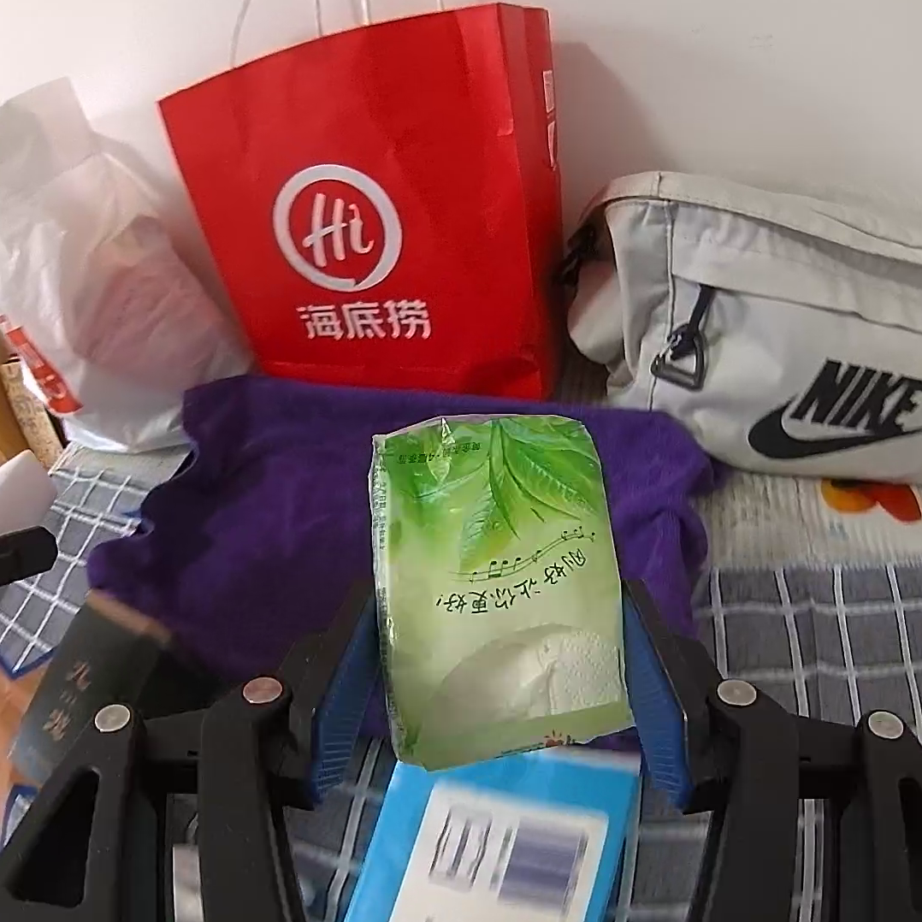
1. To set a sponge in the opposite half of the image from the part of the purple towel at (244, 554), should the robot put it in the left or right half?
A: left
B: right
B
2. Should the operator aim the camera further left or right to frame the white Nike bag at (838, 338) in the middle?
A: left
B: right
B
